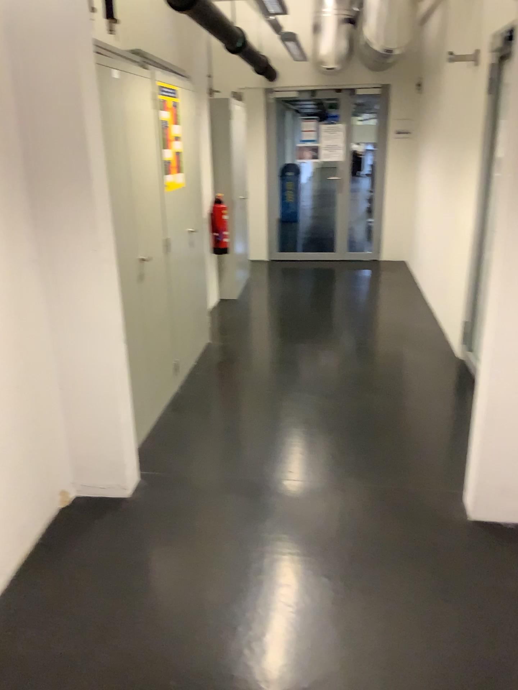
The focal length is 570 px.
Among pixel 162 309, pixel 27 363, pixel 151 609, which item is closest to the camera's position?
pixel 151 609

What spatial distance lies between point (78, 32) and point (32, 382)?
1322 mm

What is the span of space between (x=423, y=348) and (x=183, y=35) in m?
2.94

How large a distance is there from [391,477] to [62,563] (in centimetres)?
150

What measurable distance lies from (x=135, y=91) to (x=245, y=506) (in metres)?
2.10

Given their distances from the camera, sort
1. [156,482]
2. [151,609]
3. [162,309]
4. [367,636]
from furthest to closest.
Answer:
[162,309] > [156,482] > [151,609] > [367,636]

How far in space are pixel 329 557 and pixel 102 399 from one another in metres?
1.15

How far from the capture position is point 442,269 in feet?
15.0

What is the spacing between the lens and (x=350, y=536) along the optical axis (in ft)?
7.71

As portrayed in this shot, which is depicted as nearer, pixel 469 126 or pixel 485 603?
pixel 485 603

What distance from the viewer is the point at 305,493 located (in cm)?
264

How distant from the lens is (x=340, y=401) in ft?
11.6

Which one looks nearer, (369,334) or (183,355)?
(183,355)

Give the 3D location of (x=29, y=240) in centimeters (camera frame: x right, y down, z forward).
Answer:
(-90, -38, 225)

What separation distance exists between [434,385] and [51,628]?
8.66 feet

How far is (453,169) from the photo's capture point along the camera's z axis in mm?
4352

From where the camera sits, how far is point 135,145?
2.90 meters

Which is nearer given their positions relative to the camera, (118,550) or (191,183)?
(118,550)

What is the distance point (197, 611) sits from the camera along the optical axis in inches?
79.4

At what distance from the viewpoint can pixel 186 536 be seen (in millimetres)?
2379

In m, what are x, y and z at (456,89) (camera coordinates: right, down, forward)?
(1.47, -1.84, 4.25)

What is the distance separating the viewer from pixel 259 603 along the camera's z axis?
204 centimetres

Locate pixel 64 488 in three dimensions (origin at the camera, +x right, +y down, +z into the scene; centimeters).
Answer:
(-88, 69, 262)
